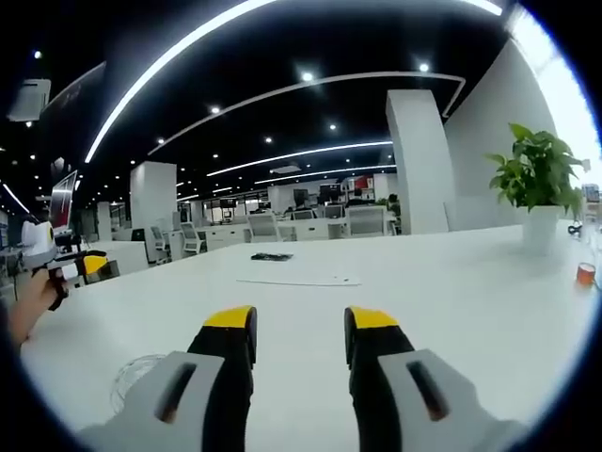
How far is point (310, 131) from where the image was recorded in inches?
155.65

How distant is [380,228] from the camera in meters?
1.955

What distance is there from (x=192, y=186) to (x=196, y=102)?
2.911 m

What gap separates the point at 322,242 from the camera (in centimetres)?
92.7

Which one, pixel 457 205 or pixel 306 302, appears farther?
pixel 457 205

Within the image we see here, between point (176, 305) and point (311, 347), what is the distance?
27.8 cm

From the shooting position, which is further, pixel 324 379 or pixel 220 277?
pixel 220 277

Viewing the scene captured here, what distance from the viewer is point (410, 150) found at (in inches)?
81.19

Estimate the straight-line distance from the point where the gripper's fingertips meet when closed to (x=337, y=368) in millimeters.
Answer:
95

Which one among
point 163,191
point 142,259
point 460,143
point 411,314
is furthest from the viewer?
point 163,191

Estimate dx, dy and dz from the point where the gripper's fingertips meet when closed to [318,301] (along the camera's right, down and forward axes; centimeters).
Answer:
(2.0, 7.8, 19.4)

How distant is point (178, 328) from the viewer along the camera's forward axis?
0.230 meters

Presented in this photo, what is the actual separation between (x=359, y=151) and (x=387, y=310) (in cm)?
472.8

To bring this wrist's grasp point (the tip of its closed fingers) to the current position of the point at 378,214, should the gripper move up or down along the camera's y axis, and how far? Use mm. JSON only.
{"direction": "up", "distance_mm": 155}

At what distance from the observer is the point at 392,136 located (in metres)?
2.474

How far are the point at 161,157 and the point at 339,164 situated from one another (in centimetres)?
449.0

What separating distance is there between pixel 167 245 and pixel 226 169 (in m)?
2.414

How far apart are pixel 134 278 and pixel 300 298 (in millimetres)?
550

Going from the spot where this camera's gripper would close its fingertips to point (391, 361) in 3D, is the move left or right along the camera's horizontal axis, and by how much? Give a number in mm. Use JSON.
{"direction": "right", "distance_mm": 22}

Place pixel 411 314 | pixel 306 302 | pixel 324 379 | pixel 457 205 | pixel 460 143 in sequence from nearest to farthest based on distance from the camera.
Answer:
pixel 324 379, pixel 411 314, pixel 306 302, pixel 457 205, pixel 460 143

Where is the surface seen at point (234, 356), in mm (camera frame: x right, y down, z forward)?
(-22, 45, 54)

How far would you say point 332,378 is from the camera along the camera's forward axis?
0.143m

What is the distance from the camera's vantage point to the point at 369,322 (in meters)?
0.085

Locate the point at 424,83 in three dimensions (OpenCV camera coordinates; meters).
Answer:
(1.758, -1.983, 1.855)

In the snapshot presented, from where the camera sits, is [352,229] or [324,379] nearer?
[324,379]

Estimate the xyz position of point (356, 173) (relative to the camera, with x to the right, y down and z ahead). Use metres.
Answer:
(1.368, -1.208, 4.552)

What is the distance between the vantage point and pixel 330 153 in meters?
4.566
